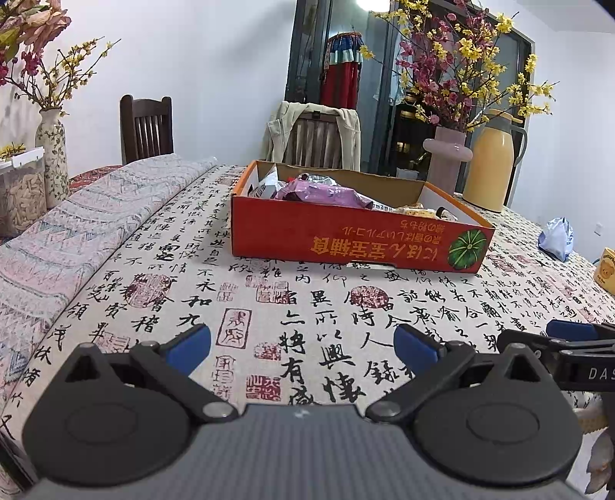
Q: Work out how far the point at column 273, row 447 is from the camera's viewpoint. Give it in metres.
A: It's about 0.047 m away.
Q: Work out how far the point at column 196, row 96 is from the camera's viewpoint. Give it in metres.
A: It's about 1.546 m away.
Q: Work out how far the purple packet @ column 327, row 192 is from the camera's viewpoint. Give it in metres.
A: It's about 0.284 m away.
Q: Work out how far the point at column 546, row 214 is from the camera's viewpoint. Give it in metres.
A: It's about 2.240 m away.
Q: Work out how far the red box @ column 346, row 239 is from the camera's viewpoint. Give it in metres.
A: It's about 0.303 m away.
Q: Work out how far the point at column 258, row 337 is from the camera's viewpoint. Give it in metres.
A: It's about 0.209 m away.
